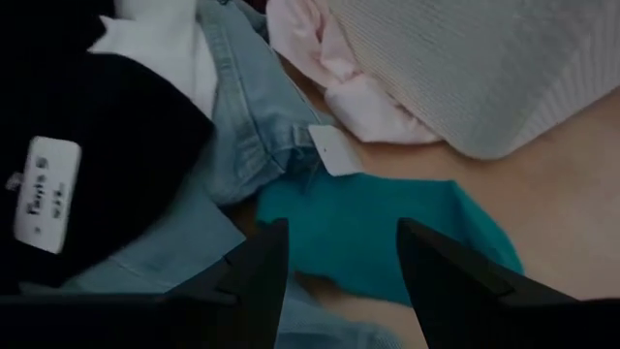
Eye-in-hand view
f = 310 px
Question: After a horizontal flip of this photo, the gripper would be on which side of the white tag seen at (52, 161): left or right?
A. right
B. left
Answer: B

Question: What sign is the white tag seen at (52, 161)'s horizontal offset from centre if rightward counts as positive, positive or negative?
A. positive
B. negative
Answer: B

